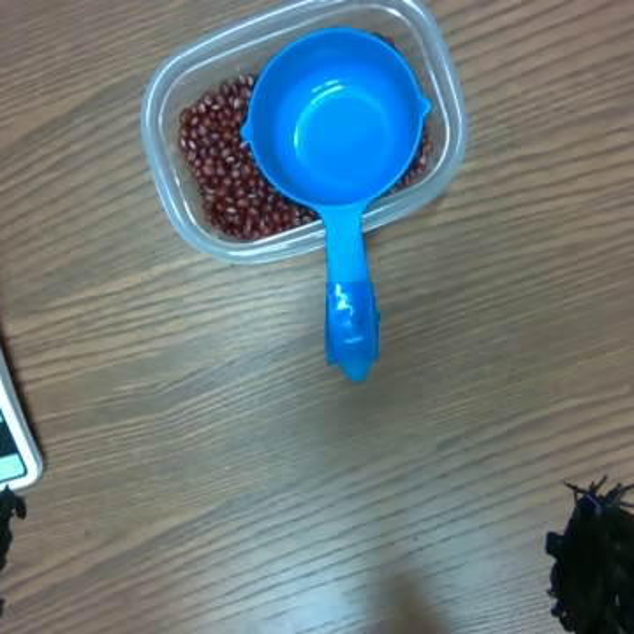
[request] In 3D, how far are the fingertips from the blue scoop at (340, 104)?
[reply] About 0.28 metres
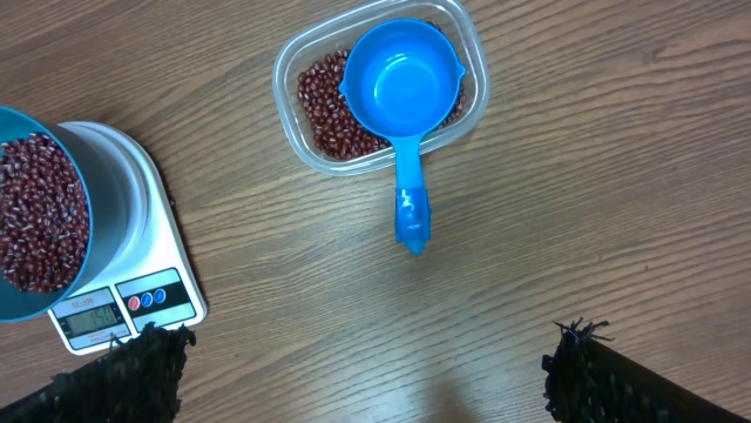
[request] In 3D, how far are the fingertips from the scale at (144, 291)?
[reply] About 0.36 metres
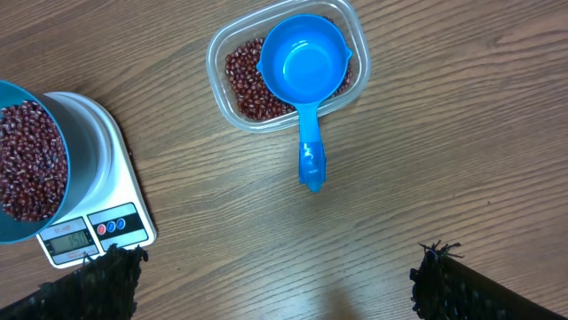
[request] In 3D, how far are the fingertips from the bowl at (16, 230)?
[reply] About 0.36 metres
